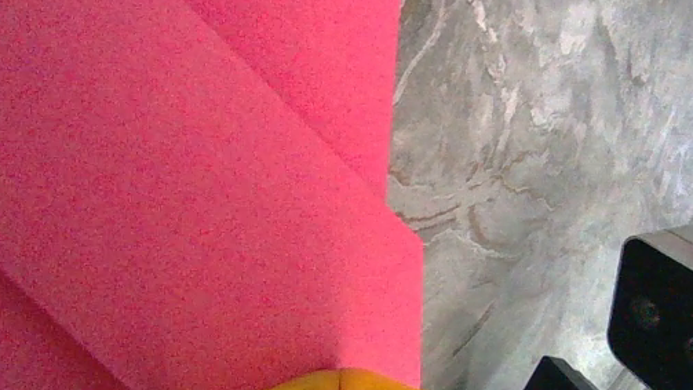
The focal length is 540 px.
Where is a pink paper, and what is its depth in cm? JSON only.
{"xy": [70, 116], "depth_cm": 5.1}
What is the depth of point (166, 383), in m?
0.068
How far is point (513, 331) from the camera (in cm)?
19.8
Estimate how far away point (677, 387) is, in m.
0.141
